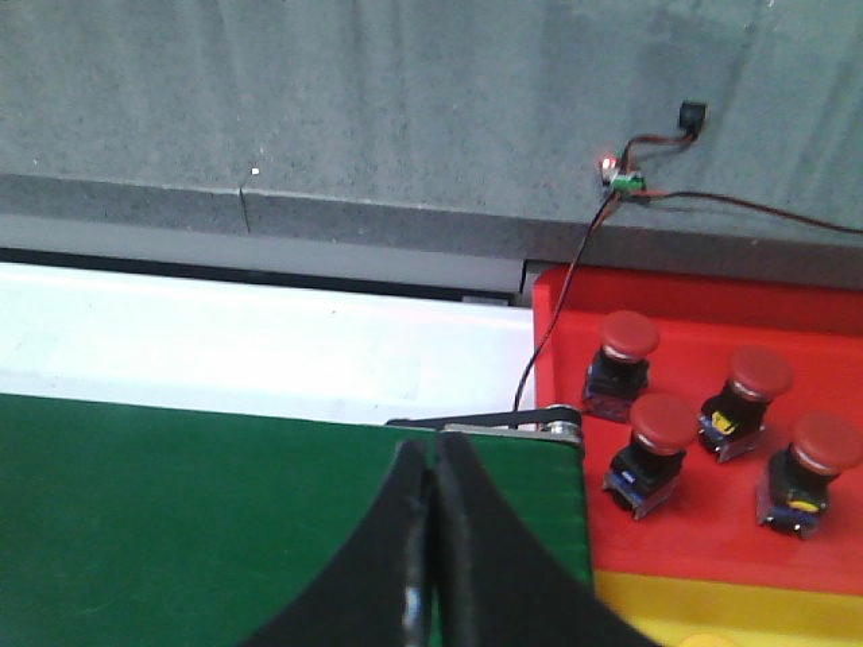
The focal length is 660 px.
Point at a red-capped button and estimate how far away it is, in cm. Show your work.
Location: (664, 421)
Opposite edges: (631, 424), (697, 424)
Size in the image = 697 - 631 = 66 px
Actual size ~ 3.6 cm
Distance from the camera = focal length * actual size / size in the image = 660 * 3.6 / 66 = 36.0 cm
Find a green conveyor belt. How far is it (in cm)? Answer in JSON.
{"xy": [159, 526], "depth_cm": 32.6}
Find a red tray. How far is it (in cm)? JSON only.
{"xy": [703, 535], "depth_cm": 40.1}
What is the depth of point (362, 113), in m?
0.594
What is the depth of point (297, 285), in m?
0.572
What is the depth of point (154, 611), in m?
0.296
